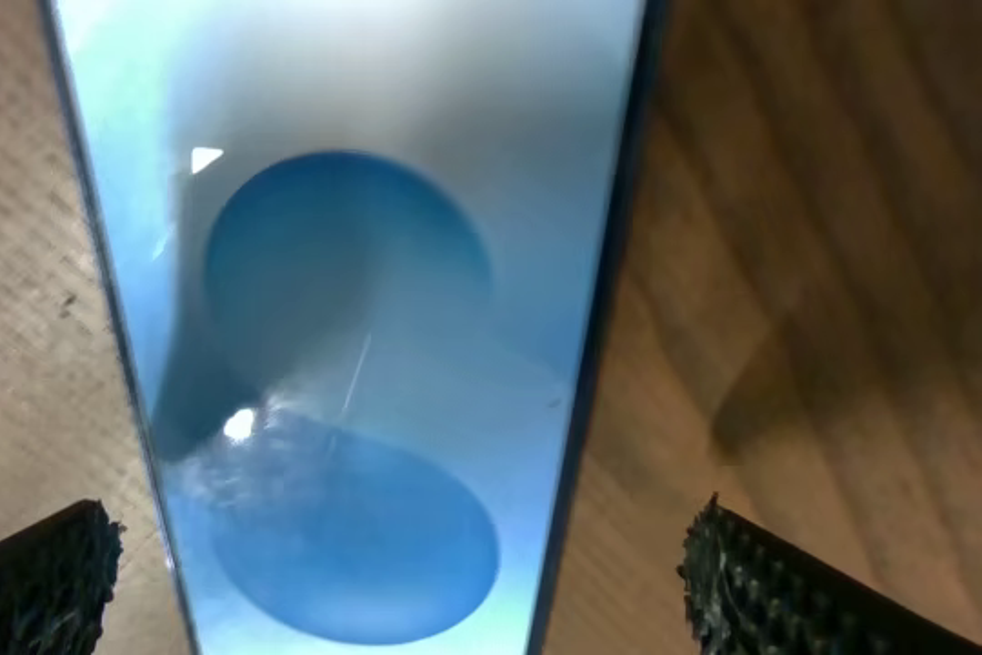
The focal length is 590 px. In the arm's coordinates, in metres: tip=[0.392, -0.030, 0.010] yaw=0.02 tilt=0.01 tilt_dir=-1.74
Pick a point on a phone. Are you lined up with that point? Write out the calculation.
Phone: pixel (357, 155)
Spot straight below the gripper: (399, 487)
Error right in the picture ≈ -0.006 m
Error up in the picture ≈ 0.057 m
Picture right, in the arm's axes = (cos(yaw), sin(yaw)) = (cos(0.02), sin(0.02)) = (1.000, 0.020)
Picture up, in the arm's axes = (-sin(yaw), cos(yaw)) = (-0.020, 1.000)
Move = error right · picture right + error up · picture up = -0.006 · (1.000, 0.020) + 0.057 · (-0.020, 1.000) = (-0.007, 0.057) m
Goal = tip + move = (0.392, -0.030) + (-0.007, 0.057) = (0.385, 0.027) m
Distance to move = √((-0.007)² + 0.057²) = 0.057 m
Lined up (within 0.02 m)? 0.057 ≥ 0.02, so no
